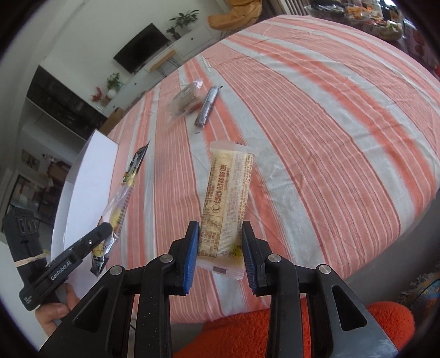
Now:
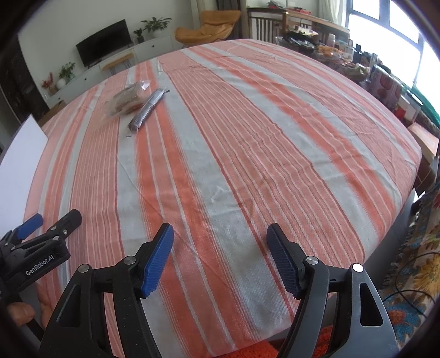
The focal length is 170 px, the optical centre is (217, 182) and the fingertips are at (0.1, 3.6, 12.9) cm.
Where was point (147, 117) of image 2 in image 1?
[209, 113]
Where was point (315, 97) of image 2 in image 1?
[353, 68]
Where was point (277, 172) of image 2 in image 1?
[321, 149]
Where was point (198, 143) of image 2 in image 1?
[256, 131]
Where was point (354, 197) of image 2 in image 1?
[393, 167]
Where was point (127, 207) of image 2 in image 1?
[205, 189]
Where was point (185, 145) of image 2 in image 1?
[245, 134]
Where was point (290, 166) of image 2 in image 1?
[332, 142]
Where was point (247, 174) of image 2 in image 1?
[297, 152]
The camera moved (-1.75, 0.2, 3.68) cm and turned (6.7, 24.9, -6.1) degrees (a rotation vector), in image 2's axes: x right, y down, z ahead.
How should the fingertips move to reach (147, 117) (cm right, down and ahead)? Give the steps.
Same point in image 1: (209, 113)
Lens distortion: too large to triangulate
Depth ~ 22.1 cm
Right of the camera ~ -10.3 cm
Down from the camera ~ -9.6 cm
Offset = (right, down, depth) - fingertips = (-10.3, -9.6, 22.1) - (0.1, 3.6, 12.9) = (-10.4, -13.2, 9.2) cm
Between the fingers? no
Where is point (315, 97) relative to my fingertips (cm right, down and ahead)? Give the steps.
Same point in image 1: (353, 68)
Lens distortion: too large to triangulate
Depth ~ 21.5 cm
Right of the camera ~ 15.8 cm
Down from the camera ~ -13.7 cm
Offset = (right, down, depth) - fingertips = (15.8, -13.7, 21.5) - (0.1, 3.6, 12.9) = (15.7, -17.3, 8.6) cm
Between the fingers? no
